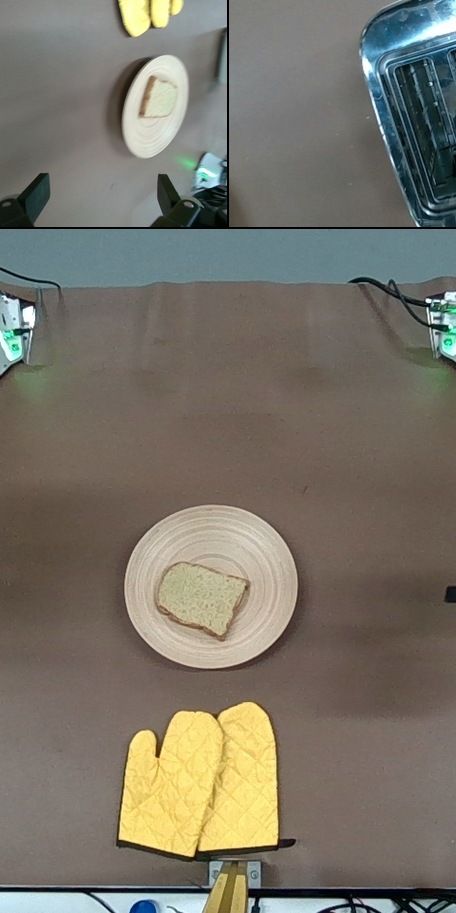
Find the distance between the spot at (270, 22) and the camera.
a) 0.12 m
b) 0.57 m
c) 0.26 m
b
Now find how far the spot at (270, 22) is from the spot at (308, 159).
a) 0.21 m
b) 0.42 m
c) 0.11 m
d) 0.06 m
a
how far away is the spot at (249, 102) from the spot at (313, 202)
a) 0.10 m
b) 0.19 m
c) 0.66 m
d) 0.35 m
b
Work out how far the spot at (346, 70) is from the camera's viewpoint.
a) 0.55 m
b) 0.16 m
c) 0.30 m
a
Roughly how far is the spot at (272, 216) from the spot at (298, 166) in the actual scene?
a) 0.17 m
b) 0.10 m
b
Tell me how far into the scene the spot at (249, 102) sits, measured from the camera.
a) 0.40 m
b) 0.26 m
c) 0.61 m
d) 0.17 m
c
